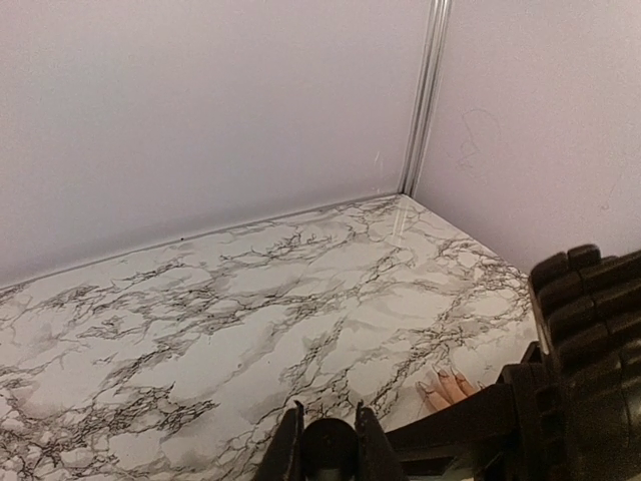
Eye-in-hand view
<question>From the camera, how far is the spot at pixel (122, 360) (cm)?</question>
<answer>approximately 33.5 centimetres</answer>
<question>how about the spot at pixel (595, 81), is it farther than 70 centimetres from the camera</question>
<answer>no</answer>
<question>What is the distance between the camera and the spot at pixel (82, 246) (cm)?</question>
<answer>approximately 47.1 centimetres</answer>
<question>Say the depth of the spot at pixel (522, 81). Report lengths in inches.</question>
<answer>approximately 20.3 inches</answer>
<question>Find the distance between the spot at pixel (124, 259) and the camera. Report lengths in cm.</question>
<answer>approximately 49.0 centimetres</answer>
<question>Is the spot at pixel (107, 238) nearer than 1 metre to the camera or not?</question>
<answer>yes</answer>
